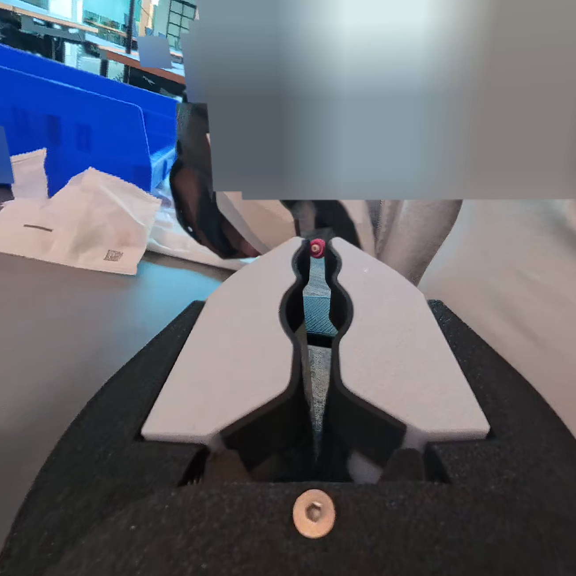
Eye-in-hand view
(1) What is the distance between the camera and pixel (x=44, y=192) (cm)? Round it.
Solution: Pixel (x=44, y=192) is at a depth of 29 centimeters.
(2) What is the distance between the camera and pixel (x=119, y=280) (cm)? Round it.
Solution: Pixel (x=119, y=280) is at a depth of 28 centimeters.
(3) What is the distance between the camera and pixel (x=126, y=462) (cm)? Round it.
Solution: Pixel (x=126, y=462) is at a depth of 6 centimeters.
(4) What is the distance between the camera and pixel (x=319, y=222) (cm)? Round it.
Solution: Pixel (x=319, y=222) is at a depth of 18 centimeters.
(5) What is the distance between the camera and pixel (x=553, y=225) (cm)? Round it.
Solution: Pixel (x=553, y=225) is at a depth of 19 centimeters.
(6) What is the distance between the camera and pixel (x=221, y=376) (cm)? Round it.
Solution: Pixel (x=221, y=376) is at a depth of 8 centimeters.
